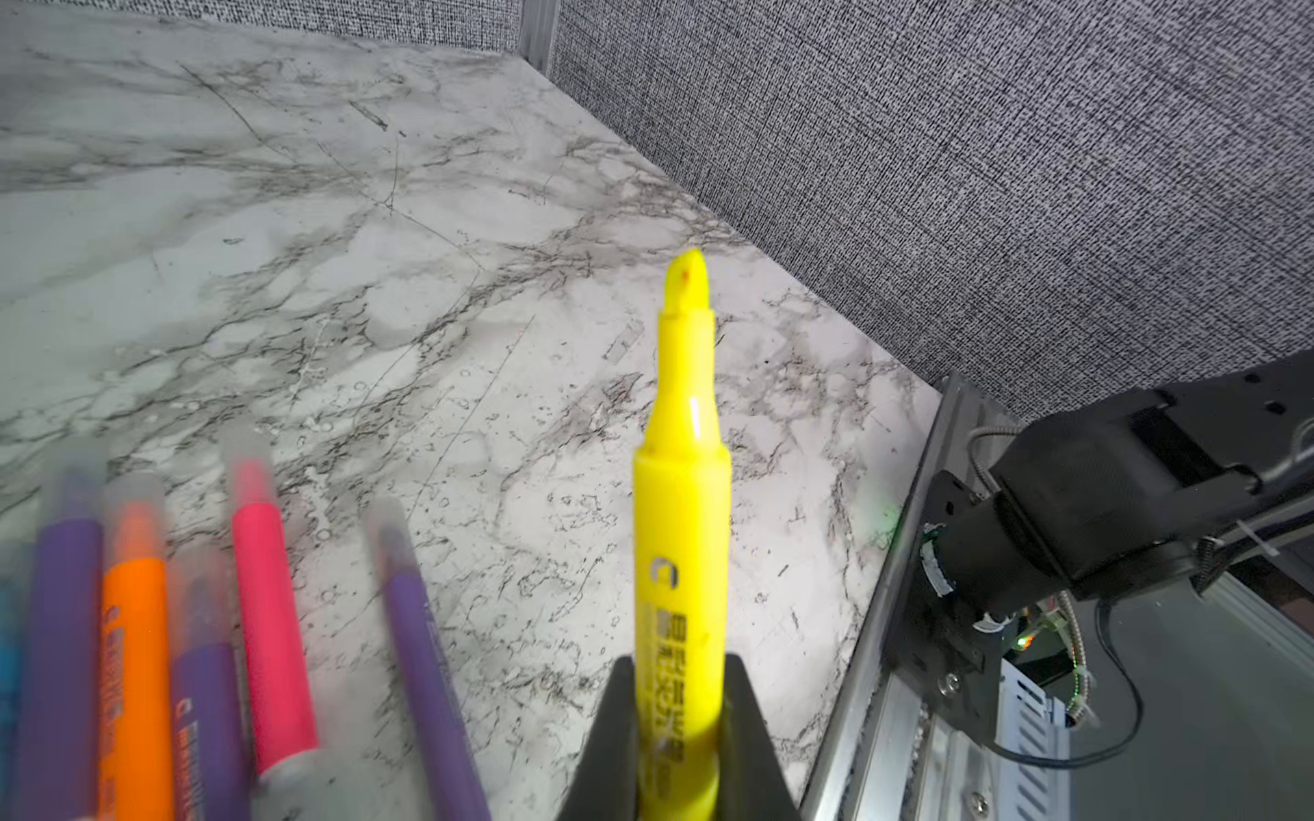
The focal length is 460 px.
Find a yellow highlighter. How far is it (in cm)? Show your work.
Location: (664, 566)
Endpoints: (635, 535), (729, 535)
Span in pixels = 729 - 635 = 94 px
Physical span ≈ 1.3 cm
Depth = focal length * physical span / span in pixels = 460 * 1.3 / 94 = 6.4 cm
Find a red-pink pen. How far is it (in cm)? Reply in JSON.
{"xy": [285, 733], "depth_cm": 15.0}
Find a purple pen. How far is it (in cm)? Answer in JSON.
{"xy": [212, 774], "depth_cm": 14.1}
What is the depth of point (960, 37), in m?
0.44
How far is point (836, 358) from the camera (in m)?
0.47
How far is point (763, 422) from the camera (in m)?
0.36
